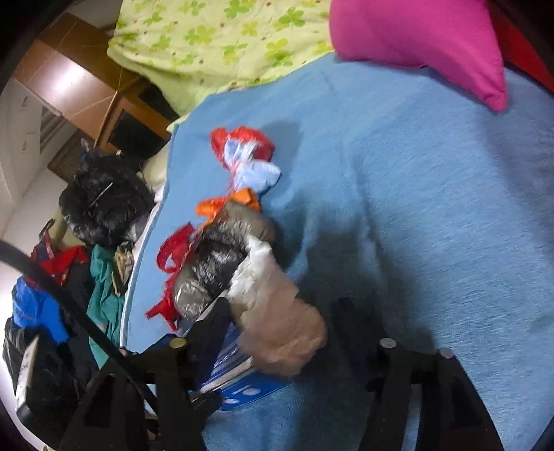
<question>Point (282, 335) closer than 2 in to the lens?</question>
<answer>no</answer>
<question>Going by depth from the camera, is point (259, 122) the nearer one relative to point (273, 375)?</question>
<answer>no</answer>
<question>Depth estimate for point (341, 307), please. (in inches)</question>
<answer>3.8 in</answer>
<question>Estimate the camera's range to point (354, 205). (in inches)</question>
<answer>5.6 in</answer>
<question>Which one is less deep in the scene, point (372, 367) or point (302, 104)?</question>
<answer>point (372, 367)</answer>
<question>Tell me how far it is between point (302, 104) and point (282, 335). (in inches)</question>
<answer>12.0 in</answer>
